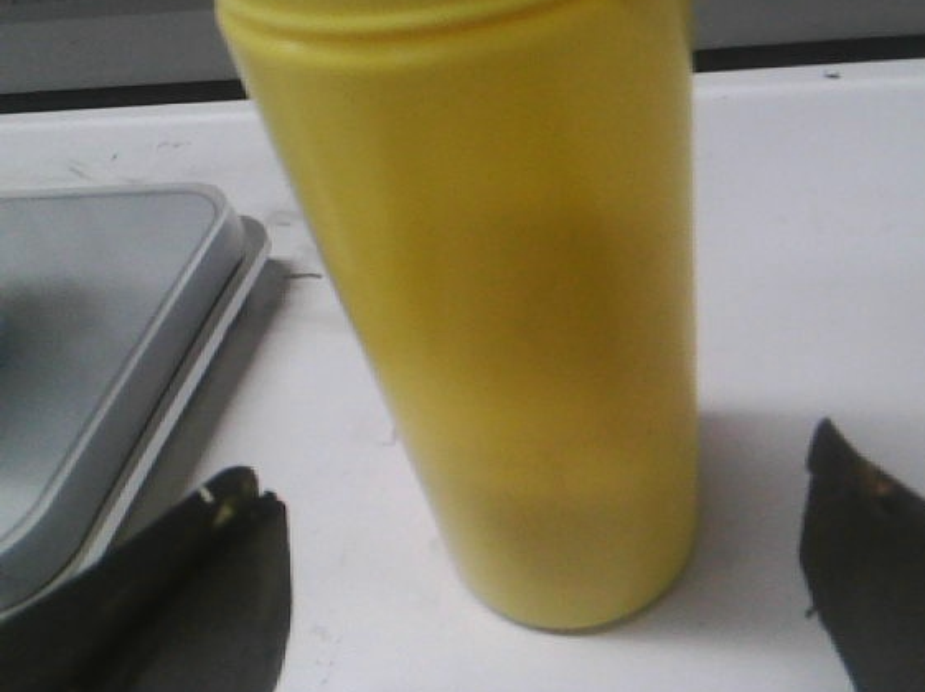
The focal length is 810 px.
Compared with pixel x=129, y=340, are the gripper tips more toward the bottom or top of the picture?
bottom
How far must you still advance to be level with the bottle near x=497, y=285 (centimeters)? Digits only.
0.7
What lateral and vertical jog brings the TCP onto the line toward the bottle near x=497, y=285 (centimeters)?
0.7 left, 3.3 up
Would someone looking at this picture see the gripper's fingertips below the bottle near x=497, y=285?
yes
